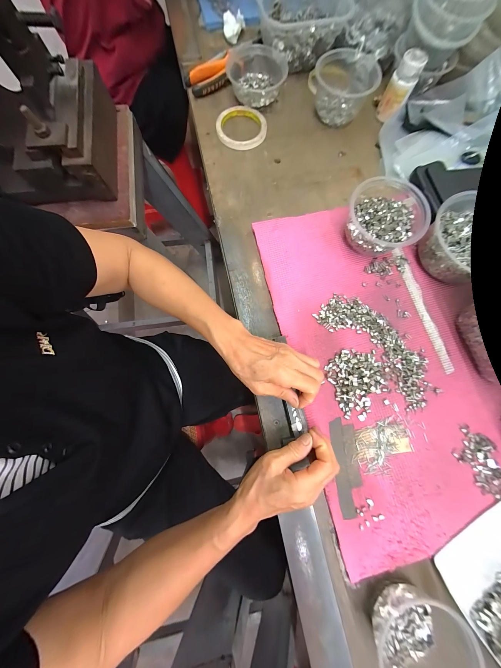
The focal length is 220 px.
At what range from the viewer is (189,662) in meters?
0.339

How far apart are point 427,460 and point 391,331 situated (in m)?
0.185

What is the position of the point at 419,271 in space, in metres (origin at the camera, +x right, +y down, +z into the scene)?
(0.283, -0.105, 0.363)

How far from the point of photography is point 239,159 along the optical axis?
16.48 inches

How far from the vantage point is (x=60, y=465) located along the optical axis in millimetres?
186

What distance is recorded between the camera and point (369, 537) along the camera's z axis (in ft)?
0.914

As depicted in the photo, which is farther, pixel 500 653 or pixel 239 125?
pixel 239 125

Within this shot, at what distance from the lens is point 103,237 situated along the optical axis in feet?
0.916

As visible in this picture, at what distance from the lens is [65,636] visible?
7.86 inches

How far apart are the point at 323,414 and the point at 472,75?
663 millimetres

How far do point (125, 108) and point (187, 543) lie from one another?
0.794 m

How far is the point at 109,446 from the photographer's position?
0.250 m

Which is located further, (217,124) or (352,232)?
(217,124)

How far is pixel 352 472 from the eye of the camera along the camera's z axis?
297mm

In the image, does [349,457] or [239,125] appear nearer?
[349,457]

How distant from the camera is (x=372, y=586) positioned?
279 mm

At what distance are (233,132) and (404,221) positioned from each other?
1.210 ft

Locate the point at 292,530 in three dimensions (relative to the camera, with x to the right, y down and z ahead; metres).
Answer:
(0.055, 0.261, 0.287)

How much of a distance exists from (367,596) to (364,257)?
474 millimetres

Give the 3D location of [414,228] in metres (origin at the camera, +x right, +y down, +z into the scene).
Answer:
(0.251, -0.161, 0.331)

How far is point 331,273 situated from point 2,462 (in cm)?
41.8
